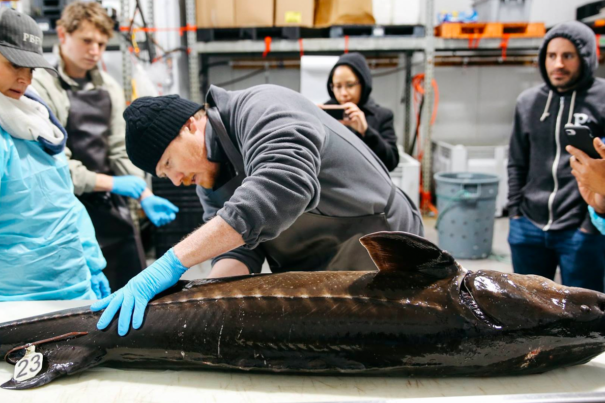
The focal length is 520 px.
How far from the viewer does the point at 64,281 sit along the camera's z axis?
1.85 m

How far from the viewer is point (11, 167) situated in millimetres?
1640

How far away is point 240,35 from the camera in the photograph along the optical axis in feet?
17.4

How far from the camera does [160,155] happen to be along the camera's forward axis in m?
1.53

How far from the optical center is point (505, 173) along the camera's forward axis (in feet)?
19.5

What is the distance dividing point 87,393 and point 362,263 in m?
0.99

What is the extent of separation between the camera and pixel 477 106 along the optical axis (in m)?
7.13

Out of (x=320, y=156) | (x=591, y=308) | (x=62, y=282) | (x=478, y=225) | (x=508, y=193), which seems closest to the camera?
(x=591, y=308)

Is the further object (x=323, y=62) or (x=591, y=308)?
(x=323, y=62)

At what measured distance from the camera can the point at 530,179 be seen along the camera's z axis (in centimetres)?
288

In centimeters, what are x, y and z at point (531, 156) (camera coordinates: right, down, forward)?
(124, -24, 289)

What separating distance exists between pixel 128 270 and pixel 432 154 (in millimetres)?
4624

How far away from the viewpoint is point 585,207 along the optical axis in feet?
8.67

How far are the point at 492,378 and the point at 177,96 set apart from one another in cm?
119

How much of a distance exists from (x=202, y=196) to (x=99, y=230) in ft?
4.66

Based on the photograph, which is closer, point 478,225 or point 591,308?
point 591,308

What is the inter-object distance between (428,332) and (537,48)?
19.7 feet

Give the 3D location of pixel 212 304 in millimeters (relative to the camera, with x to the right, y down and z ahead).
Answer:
(-244, 280, 1408)

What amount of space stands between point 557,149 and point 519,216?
40 cm

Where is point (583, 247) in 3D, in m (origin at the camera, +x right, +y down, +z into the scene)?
(1.36, 0.22, 2.61)

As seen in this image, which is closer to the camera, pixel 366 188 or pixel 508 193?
pixel 366 188

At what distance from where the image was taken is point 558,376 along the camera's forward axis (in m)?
1.34

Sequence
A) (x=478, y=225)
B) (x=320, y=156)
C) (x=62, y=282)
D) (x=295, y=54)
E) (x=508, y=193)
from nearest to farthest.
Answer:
1. (x=320, y=156)
2. (x=62, y=282)
3. (x=508, y=193)
4. (x=478, y=225)
5. (x=295, y=54)
